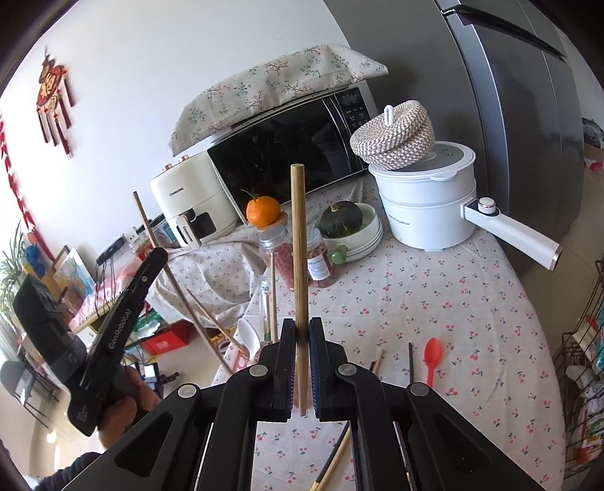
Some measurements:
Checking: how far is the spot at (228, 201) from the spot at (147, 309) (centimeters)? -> Approximately 60.2 centimetres.
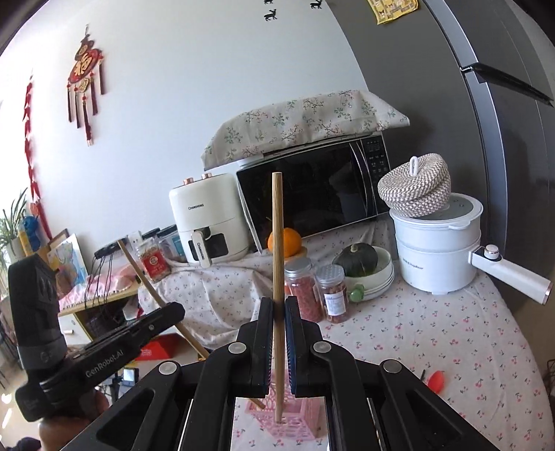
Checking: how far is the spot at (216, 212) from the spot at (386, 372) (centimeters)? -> Approximately 68.3 centimetres.
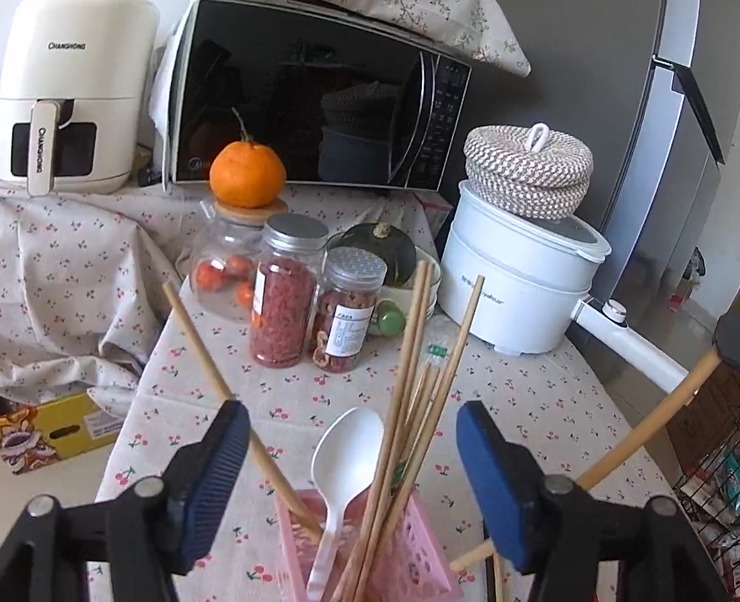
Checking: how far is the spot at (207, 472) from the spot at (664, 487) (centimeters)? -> Approximately 51.0 centimetres.
